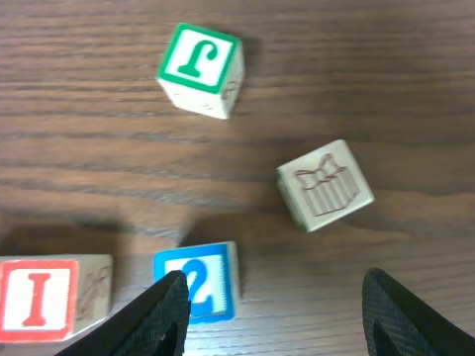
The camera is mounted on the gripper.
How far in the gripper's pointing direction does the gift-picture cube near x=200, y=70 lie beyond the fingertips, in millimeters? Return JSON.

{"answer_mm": 75}

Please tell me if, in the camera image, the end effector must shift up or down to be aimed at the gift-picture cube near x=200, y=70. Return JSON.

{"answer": "up"}

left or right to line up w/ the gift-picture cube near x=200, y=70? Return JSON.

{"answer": "left"}

